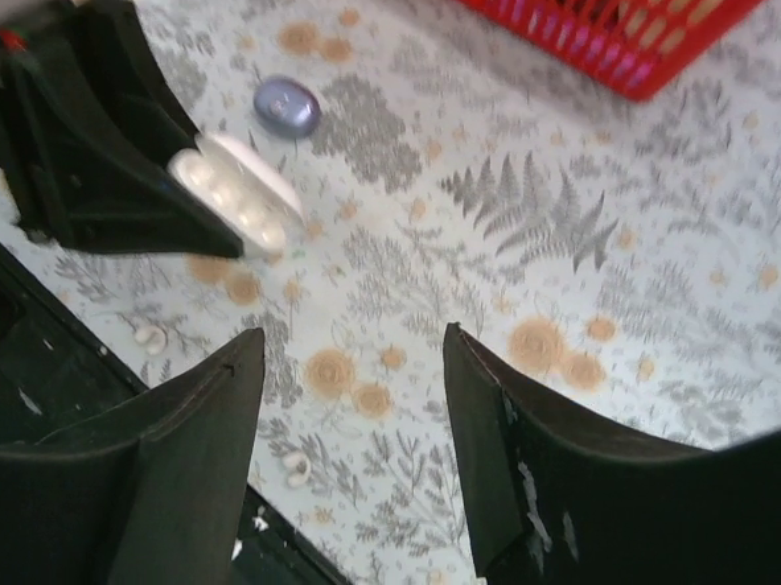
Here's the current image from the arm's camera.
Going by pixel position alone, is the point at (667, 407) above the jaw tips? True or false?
false
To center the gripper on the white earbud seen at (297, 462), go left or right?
left
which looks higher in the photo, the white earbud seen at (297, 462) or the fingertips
the fingertips
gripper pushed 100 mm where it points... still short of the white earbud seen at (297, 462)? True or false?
false
